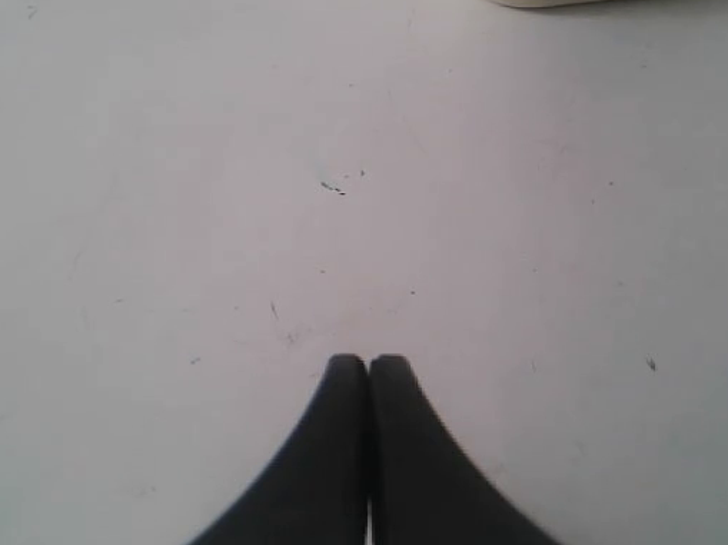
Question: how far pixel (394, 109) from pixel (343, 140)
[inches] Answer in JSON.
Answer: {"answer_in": 1.5}

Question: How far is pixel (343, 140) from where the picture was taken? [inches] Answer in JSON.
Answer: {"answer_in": 14.5}

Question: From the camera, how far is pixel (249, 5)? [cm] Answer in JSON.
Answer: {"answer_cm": 46.2}

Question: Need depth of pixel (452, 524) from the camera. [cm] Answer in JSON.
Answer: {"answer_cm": 7.2}

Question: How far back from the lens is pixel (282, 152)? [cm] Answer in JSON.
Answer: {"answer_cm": 36.5}

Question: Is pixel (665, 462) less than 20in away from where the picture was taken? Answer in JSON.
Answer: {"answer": true}

